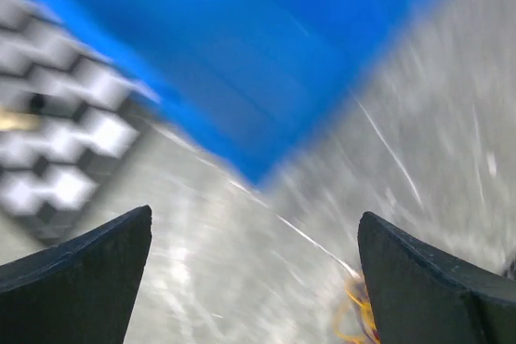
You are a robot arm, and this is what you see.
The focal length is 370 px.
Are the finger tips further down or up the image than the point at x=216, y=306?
up
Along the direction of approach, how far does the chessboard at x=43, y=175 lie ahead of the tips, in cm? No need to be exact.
16
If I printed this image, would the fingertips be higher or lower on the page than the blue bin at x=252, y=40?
lower
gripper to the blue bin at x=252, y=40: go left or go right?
left
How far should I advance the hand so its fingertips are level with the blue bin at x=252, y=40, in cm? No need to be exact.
21
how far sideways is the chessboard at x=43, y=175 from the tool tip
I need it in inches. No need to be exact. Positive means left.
9
